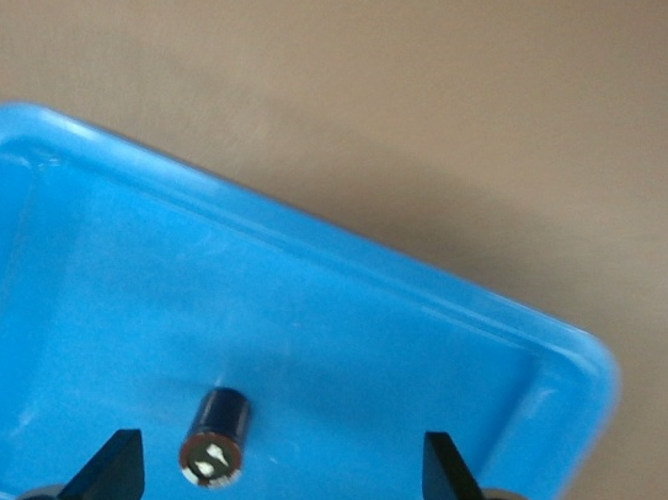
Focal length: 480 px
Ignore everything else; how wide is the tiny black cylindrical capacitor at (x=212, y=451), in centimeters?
~2.7 cm.
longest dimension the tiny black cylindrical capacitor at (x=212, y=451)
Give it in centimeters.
~5.3 cm.
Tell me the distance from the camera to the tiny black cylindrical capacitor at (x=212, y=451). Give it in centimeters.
~22.5 cm.
